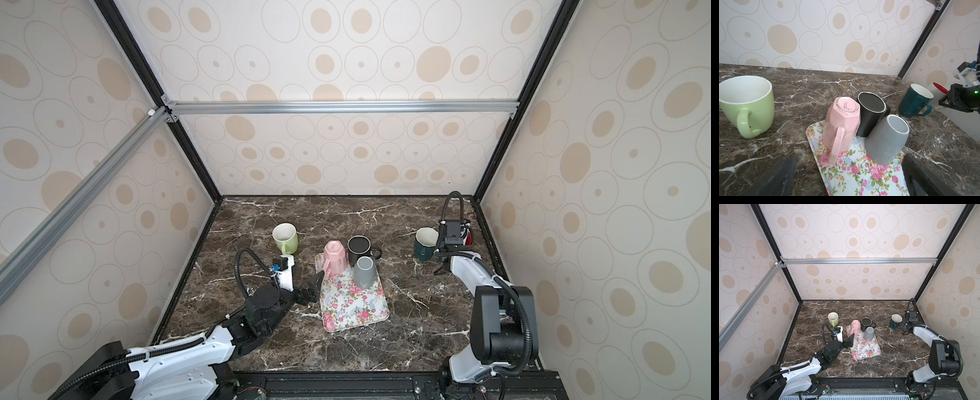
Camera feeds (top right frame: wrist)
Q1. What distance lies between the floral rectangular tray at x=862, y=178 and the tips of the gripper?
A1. Roughly 7.4 in.

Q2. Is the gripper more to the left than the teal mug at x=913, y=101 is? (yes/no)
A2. Yes.

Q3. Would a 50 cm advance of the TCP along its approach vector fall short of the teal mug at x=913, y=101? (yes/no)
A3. No.

